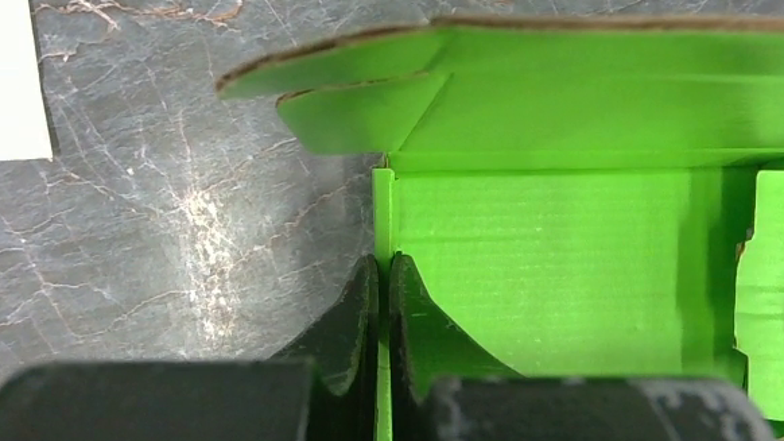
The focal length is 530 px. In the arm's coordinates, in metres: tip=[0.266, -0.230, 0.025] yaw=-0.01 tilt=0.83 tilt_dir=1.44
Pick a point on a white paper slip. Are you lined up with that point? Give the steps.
White paper slip: pixel (0, 122)
Spot straight below the gripper: (379, 264)
Offset right in the image ≈ -0.105 m
Offset up in the image ≈ 0.042 m
Image right, in the arm's axes = (cos(yaw), sin(yaw)) = (cos(-0.01), sin(-0.01)) = (1.000, -0.010)
Image up, in the arm's axes = (-sin(yaw), cos(yaw)) = (0.010, 1.000)
Move = offset right × image right + offset up × image up = -0.105 × (1.000, -0.010) + 0.042 × (0.010, 1.000) = (-0.105, 0.043) m
Target = tip + move = (0.266, -0.230) + (-0.105, 0.043) = (0.161, -0.187) m
Length of the move = √((-0.105)² + 0.043²) = 0.113 m
Lined up (within 0.02 m)? 0.113 ≥ 0.02, so no
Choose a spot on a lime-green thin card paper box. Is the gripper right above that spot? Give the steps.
Lime-green thin card paper box: pixel (596, 182)
Spot straight below the gripper: (379, 264)
Offset right in the image ≈ 0.069 m
Offset up in the image ≈ 0.025 m
Image right, in the arm's axes = (cos(yaw), sin(yaw)) = (cos(-0.01), sin(-0.01)) = (1.000, -0.010)
Image up, in the arm's axes = (-sin(yaw), cos(yaw)) = (0.010, 1.000)
Move = offset right × image right + offset up × image up = 0.069 × (1.000, -0.010) + 0.025 × (0.010, 1.000) = (0.069, 0.024) m
Target = tip + move = (0.266, -0.230) + (0.069, 0.024) = (0.335, -0.206) m
Length of the move = √(0.069² + 0.024²) = 0.073 m
Lined up (within 0.02 m)? 0.073 ≥ 0.02, so no
